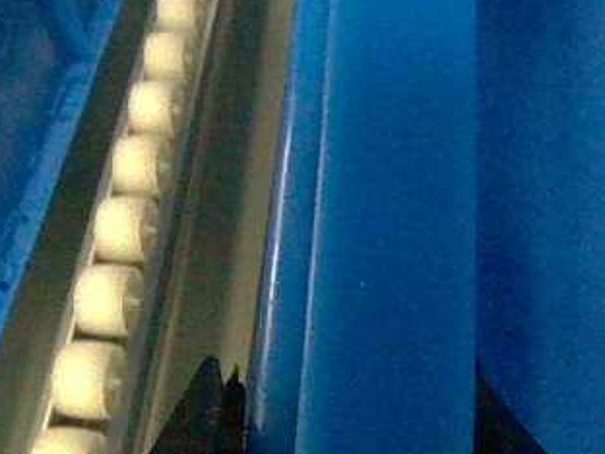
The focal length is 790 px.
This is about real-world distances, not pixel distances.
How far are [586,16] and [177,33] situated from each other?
209mm

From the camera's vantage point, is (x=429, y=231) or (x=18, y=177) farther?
(x=18, y=177)

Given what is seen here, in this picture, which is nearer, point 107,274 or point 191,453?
point 191,453

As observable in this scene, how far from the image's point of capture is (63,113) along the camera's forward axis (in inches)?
13.89

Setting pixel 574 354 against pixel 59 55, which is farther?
pixel 59 55

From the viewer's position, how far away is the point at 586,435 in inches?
8.57

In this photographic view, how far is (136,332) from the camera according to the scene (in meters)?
0.32

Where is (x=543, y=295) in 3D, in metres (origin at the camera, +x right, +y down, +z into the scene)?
(0.071, 0.020, 0.236)

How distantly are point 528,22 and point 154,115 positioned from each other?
0.591 ft

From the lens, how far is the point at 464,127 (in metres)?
0.07

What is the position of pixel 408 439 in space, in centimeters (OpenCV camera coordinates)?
(0.9, 1.8, 6.9)

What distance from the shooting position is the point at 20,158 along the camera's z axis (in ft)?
1.06

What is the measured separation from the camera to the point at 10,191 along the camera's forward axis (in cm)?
31.6

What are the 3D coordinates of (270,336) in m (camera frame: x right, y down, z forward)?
(-0.003, 0.011, 0.077)

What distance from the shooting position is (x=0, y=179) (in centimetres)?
30.8

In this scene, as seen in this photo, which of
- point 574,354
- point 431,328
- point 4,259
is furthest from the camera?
point 4,259

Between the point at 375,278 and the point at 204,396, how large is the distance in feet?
0.10

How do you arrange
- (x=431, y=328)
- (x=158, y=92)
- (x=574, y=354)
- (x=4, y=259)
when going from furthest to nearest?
(x=158, y=92), (x=4, y=259), (x=574, y=354), (x=431, y=328)

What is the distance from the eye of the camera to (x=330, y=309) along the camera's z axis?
0.233 ft

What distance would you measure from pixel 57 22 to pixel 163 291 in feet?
0.43

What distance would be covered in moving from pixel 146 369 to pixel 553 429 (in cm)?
16.5

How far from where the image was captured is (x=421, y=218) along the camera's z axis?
7.3 centimetres
